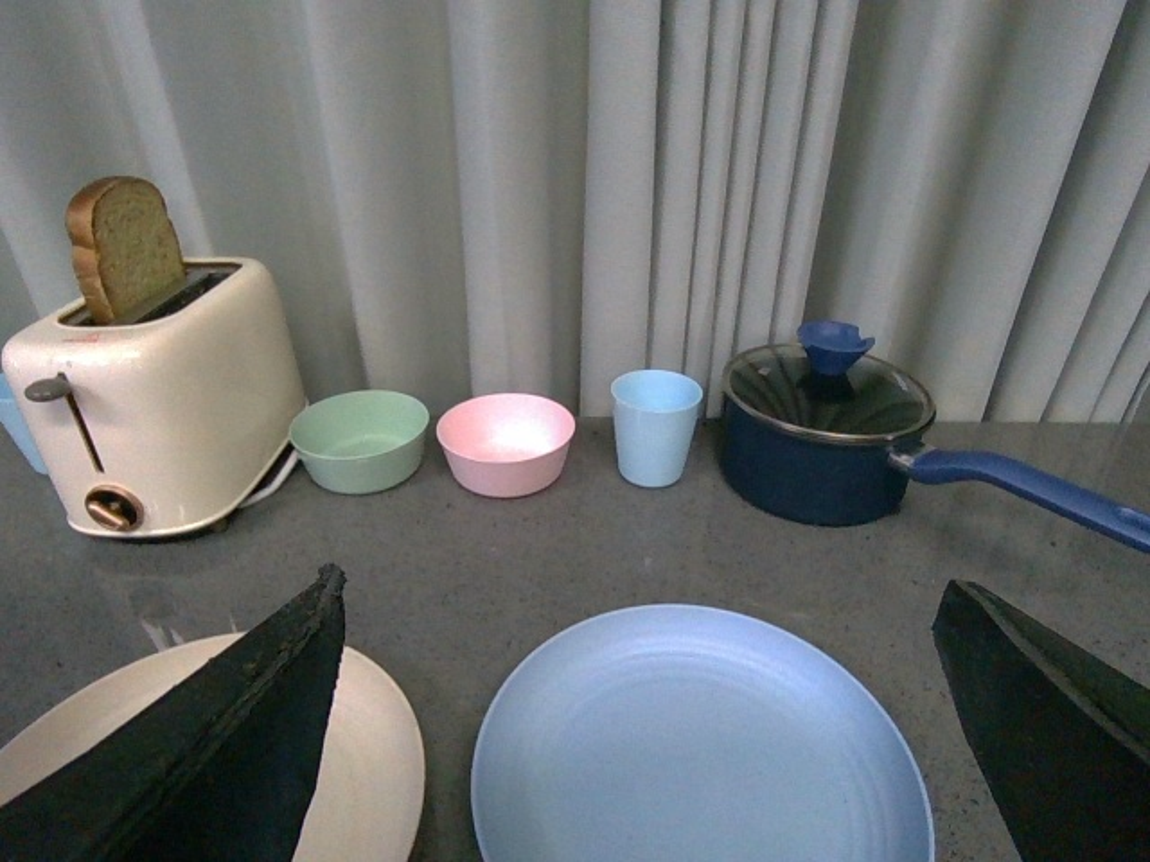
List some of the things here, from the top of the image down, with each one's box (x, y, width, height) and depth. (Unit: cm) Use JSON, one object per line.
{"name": "bread slice", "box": [65, 176, 120, 149], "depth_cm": 53.0}
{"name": "cream toaster", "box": [2, 259, 303, 280], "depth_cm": 48.4}
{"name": "blue saucepan", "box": [721, 321, 429, 230], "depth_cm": 52.7}
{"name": "light blue cup", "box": [611, 370, 92, 118], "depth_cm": 56.7}
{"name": "light blue cup", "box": [0, 374, 47, 100], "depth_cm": 56.5}
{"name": "green bowl", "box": [289, 390, 140, 104], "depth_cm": 65.8}
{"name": "pink bowl", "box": [437, 393, 138, 104], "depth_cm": 65.1}
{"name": "light blue plate", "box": [471, 605, 463, 257], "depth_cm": 39.8}
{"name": "beige plate", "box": [0, 634, 424, 228], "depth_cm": 35.3}

